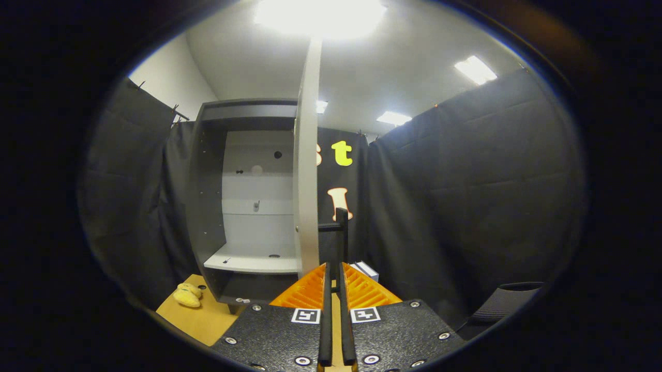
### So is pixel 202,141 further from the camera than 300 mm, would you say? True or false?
True

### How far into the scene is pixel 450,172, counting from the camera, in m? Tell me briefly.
In camera coordinates, pixel 450,172 has a depth of 0.75 m.

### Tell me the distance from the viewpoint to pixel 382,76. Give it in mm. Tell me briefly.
From the viewpoint of this photo, pixel 382,76 is 1700 mm away.

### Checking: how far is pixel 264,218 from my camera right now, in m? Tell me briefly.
Pixel 264,218 has a depth from the camera of 0.70 m.

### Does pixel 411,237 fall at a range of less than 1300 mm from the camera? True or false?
True

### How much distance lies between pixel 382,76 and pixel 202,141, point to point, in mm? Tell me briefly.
The estimated distance from pixel 202,141 to pixel 382,76 is 2320 mm.

